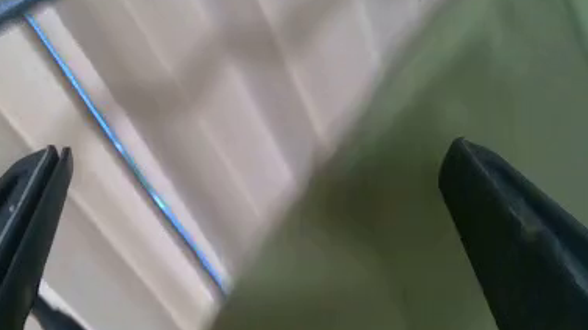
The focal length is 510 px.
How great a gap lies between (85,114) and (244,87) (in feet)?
0.617

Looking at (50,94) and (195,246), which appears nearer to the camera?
(50,94)

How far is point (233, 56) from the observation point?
1.930 feet

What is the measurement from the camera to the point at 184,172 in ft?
2.117

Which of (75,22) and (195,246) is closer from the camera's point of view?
(75,22)

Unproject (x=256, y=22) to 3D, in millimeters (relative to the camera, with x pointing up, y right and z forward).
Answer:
(161, -43, 580)

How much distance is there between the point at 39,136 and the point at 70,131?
0.035 meters

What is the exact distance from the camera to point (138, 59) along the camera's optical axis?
0.549 m

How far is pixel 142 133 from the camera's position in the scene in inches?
23.41

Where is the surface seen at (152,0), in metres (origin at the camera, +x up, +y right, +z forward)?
(0.172, -0.147, 0.520)

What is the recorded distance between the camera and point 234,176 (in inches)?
26.49

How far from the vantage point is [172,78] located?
22.51 inches

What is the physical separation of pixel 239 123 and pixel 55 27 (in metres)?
0.238

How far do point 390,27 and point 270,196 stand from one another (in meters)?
0.268

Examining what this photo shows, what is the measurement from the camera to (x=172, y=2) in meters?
0.529

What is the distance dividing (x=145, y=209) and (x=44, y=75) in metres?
0.217

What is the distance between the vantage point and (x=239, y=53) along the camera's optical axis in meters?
0.590

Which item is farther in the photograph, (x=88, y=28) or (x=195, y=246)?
(x=195, y=246)

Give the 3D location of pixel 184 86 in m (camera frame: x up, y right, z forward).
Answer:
(0.091, -0.126, 0.581)

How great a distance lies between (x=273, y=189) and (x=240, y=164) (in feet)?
0.238

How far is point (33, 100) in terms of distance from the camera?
51.2 cm
